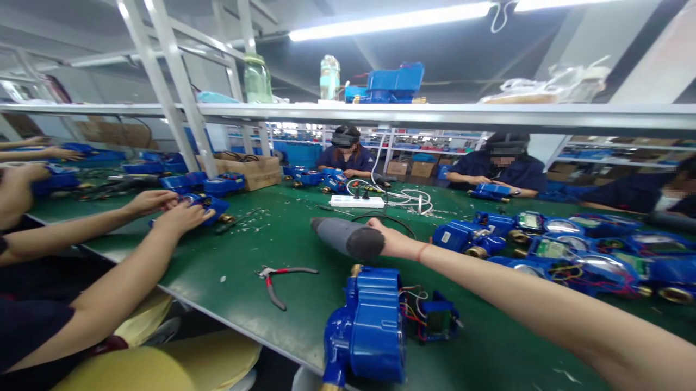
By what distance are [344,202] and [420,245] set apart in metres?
0.478

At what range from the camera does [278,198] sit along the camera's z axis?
807 mm

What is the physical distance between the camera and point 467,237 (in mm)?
439

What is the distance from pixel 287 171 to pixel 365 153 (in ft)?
2.111

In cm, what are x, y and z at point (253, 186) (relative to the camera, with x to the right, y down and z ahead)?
(-49.2, -7.5, 86.5)

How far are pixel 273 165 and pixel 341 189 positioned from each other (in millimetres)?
426

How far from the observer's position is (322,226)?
37.6cm

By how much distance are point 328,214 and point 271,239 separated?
24.5cm

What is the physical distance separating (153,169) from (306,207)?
1016mm

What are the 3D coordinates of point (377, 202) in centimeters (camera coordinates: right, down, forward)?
(11.6, 2.9, 77.0)

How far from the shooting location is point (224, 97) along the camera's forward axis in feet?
2.034

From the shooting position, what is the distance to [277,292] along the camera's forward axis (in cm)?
32.6

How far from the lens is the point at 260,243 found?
47.2 centimetres

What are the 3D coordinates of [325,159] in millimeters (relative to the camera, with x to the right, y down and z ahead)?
(-215, -416, 1431)

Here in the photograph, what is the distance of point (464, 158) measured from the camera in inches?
53.67

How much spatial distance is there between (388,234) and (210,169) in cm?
86.6

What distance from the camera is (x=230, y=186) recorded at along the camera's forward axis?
30.26 inches

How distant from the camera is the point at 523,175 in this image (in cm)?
103.2
